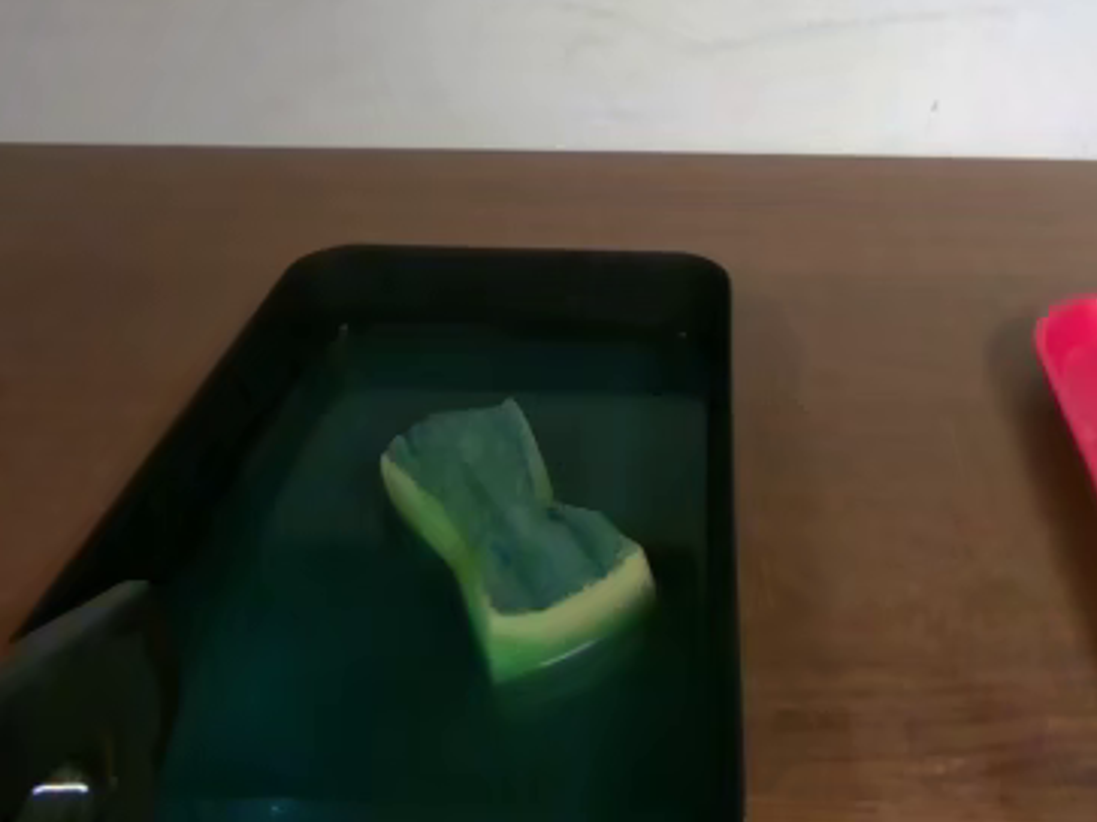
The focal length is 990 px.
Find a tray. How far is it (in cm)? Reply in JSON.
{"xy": [343, 723], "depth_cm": 27.6}
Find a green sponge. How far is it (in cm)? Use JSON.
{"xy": [557, 584], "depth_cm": 29.9}
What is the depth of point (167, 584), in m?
0.32
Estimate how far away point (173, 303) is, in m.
0.48
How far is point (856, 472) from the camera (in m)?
0.37
